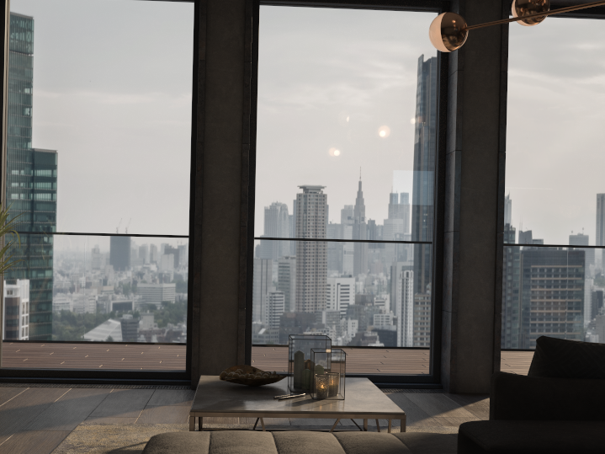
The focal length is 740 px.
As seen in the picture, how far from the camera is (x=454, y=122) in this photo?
5636 mm

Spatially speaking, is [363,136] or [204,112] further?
[363,136]

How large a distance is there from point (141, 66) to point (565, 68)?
3316mm

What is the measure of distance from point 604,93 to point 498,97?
99 centimetres

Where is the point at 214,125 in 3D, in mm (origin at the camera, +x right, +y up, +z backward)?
(-643, 738, -5468)

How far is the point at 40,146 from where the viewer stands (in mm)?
5610

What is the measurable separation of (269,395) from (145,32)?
3358mm

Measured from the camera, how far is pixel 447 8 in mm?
5897

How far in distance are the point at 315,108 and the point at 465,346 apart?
215cm

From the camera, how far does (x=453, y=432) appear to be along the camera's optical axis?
163 inches

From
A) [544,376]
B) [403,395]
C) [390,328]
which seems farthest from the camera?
[390,328]

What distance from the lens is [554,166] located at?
597 cm

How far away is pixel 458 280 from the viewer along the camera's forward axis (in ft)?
18.2

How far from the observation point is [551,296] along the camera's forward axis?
5921mm

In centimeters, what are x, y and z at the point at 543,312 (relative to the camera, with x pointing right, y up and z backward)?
(189, -68, -591)

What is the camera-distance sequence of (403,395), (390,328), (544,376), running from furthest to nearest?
(390,328)
(403,395)
(544,376)

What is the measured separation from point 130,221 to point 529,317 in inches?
126

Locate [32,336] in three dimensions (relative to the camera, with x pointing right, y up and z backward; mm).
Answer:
(-2054, -831, -5547)

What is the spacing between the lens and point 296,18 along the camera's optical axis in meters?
5.83

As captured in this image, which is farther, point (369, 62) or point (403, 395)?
point (369, 62)

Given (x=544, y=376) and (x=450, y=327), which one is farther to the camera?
(x=450, y=327)

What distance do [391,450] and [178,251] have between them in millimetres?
3645

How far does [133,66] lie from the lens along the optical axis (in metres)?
5.70
